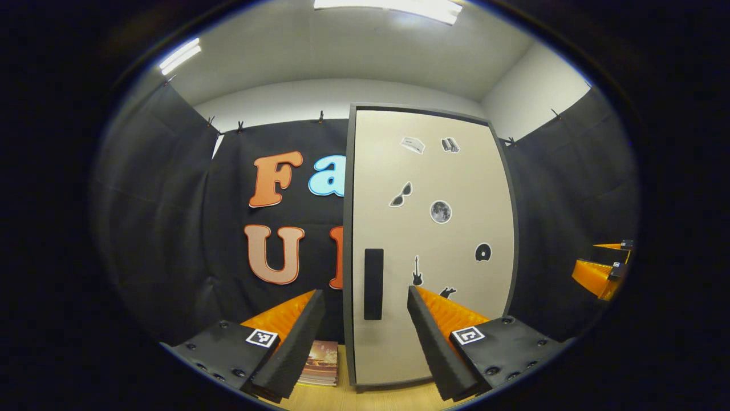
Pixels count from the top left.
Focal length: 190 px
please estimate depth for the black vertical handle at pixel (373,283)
26.3 centimetres.
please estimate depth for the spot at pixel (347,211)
32.1 centimetres.
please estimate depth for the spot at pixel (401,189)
32.4 centimetres.
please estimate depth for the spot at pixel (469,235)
30.6 centimetres.
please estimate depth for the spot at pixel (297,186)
80.6 centimetres.
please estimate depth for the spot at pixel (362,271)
29.1 centimetres.
